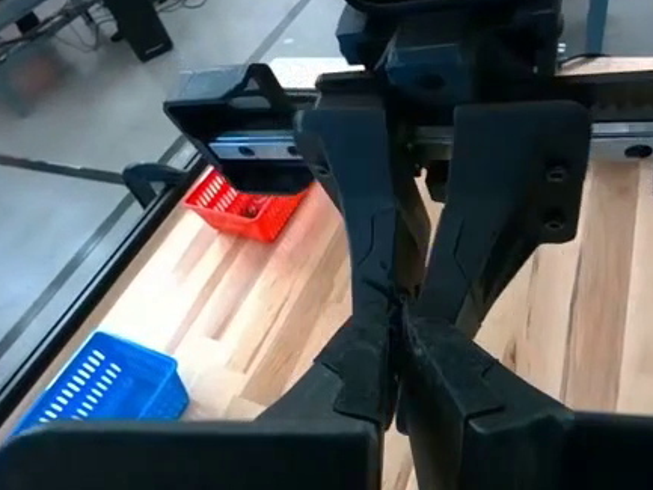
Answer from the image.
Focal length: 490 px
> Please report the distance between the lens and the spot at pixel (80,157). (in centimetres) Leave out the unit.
265.8
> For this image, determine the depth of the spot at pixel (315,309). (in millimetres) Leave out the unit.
495
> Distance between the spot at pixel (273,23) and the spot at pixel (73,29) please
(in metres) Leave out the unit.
2.023
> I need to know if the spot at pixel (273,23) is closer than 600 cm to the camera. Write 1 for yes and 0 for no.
1
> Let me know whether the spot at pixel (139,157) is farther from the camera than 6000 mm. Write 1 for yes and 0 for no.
0
